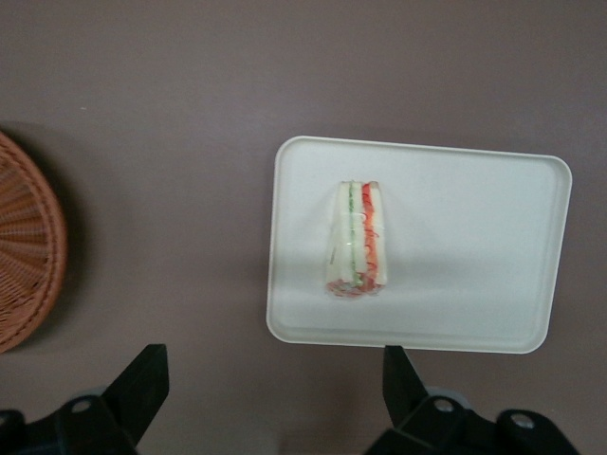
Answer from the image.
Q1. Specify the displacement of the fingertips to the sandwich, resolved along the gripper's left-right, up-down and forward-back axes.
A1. Shift 2.7 inches right, 0.2 inches up and 9.6 inches forward.

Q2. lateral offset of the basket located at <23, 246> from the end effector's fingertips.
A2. Just about 13.2 inches left.

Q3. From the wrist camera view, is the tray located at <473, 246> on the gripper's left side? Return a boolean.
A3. False

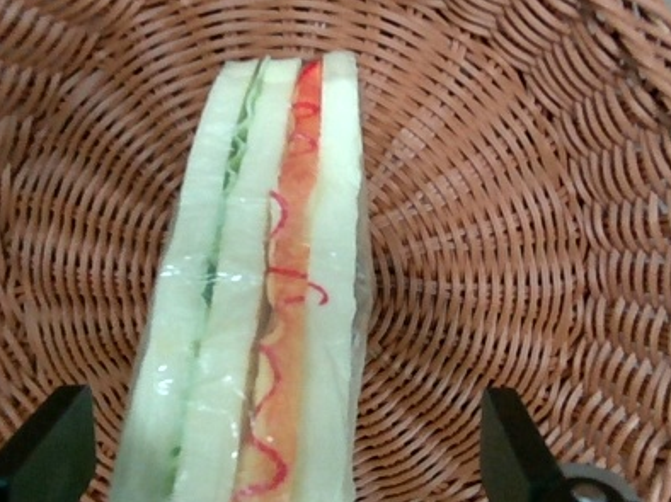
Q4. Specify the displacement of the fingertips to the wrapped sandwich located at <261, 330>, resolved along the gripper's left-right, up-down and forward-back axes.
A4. Shift 0.3 inches left, 0.7 inches up and 0.1 inches back.

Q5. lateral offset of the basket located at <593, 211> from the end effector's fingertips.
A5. Just about 4.1 inches right.

